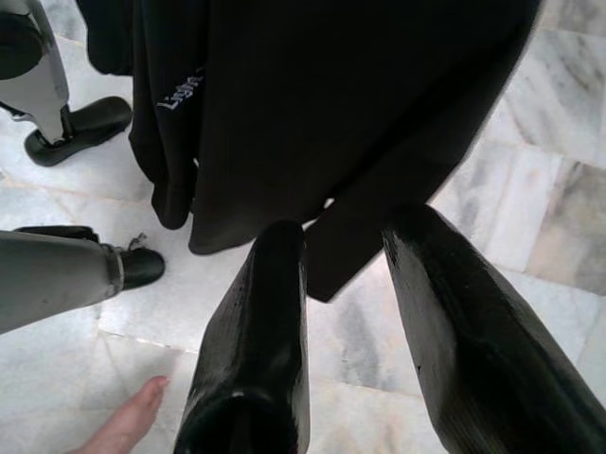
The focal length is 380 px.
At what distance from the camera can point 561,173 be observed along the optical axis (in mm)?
917

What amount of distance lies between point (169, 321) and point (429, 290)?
71.3 cm

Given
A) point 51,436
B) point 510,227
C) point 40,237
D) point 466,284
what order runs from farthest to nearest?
1. point 510,227
2. point 51,436
3. point 40,237
4. point 466,284

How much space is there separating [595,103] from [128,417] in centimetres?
121.9

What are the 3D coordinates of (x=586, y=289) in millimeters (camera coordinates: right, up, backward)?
(676, -158, -903)

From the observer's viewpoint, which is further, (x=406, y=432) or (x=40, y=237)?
(x=406, y=432)

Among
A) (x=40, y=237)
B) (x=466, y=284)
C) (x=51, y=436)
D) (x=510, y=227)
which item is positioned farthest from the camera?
(x=510, y=227)

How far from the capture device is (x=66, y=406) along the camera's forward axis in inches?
26.17

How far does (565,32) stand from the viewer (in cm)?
95.3

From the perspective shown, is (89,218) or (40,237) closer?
(40,237)

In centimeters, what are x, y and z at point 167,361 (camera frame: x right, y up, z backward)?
(-24.8, -25.4, -70.1)

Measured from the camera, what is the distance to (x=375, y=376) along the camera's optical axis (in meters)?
0.796

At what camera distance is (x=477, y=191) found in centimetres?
87.2

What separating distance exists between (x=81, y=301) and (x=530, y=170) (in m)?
0.947

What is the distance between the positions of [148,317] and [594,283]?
100.4cm

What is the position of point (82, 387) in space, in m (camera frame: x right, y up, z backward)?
(-0.387, -0.289, -0.672)

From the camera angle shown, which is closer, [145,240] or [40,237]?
[40,237]

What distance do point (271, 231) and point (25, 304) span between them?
0.861 ft

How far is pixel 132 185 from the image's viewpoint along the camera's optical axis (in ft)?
2.345

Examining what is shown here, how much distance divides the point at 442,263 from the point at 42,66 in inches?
20.37

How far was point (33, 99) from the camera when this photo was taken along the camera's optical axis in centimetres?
47.7

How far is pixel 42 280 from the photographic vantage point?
27.9cm

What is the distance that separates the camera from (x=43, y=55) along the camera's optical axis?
0.420m
